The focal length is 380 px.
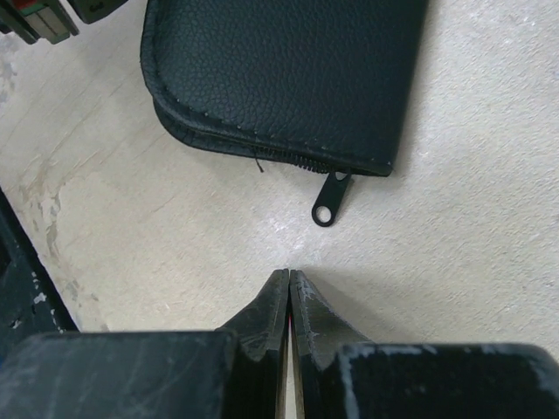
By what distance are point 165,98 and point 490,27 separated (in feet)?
0.356

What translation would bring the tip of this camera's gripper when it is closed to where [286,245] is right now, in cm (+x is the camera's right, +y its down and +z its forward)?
(-0.2, -1.3, 0.9)

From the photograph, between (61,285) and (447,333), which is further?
(61,285)

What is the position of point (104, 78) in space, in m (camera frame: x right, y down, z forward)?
(-0.100, -0.075, 0.221)

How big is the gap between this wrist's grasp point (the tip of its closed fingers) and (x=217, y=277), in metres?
0.042

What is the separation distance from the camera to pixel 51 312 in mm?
229

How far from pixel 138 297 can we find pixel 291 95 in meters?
0.134

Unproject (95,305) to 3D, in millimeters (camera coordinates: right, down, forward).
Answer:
(-103, 54, 215)

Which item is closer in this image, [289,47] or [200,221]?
[289,47]

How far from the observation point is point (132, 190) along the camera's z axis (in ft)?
0.671

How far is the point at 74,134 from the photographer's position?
0.233m

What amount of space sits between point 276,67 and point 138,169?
0.109 meters

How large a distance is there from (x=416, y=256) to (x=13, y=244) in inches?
10.05

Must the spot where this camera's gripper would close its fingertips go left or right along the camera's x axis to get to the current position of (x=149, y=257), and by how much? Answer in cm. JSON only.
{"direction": "left", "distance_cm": 7.0}

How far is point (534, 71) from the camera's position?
116mm

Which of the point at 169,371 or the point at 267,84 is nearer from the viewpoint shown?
the point at 169,371

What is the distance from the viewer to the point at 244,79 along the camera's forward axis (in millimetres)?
125

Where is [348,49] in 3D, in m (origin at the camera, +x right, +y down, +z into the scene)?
(0.024, -0.054, 0.127)

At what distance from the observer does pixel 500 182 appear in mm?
119

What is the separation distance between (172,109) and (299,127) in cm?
4.0

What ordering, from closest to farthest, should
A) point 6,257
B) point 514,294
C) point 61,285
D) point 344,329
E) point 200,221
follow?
1. point 344,329
2. point 514,294
3. point 200,221
4. point 61,285
5. point 6,257

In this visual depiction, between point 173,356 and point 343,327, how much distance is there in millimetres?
60

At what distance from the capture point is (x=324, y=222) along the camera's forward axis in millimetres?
148

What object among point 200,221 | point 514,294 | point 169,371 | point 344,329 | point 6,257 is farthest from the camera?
point 6,257

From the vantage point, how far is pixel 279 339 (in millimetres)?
80

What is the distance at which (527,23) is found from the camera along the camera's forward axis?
11.7 centimetres

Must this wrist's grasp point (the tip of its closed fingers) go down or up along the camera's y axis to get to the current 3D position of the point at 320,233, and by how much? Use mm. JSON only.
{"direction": "up", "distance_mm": 19}
